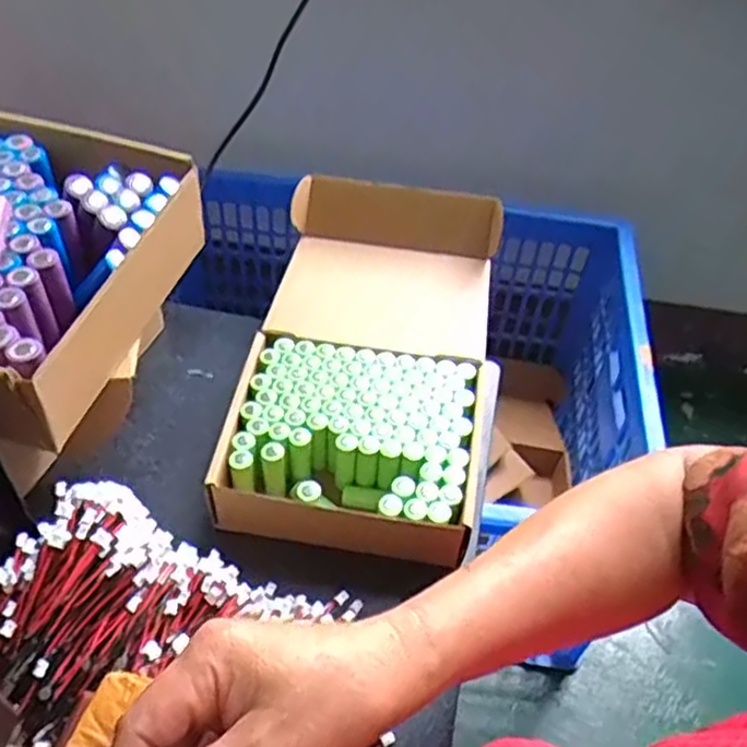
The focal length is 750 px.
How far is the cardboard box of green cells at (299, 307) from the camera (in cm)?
55.2
